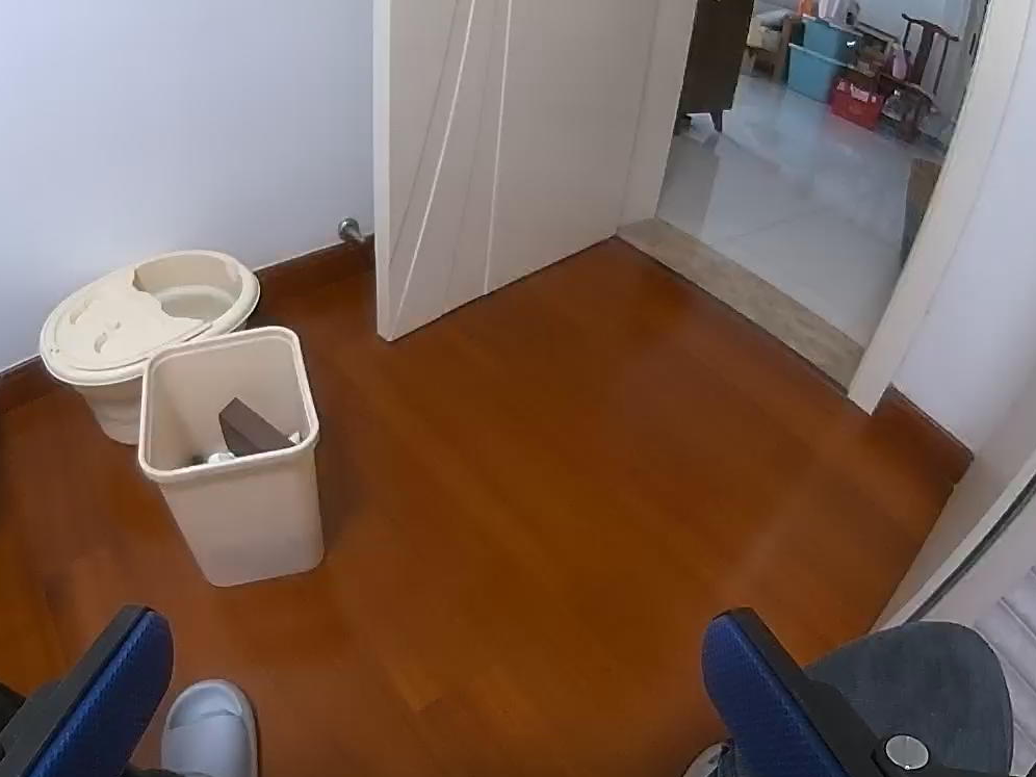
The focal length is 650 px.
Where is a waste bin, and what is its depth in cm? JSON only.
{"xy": [248, 517], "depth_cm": 76.4}
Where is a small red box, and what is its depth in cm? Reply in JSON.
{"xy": [860, 104], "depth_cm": 387.2}
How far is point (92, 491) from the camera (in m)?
0.96
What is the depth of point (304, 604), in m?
0.85
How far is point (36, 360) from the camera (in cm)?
109.0
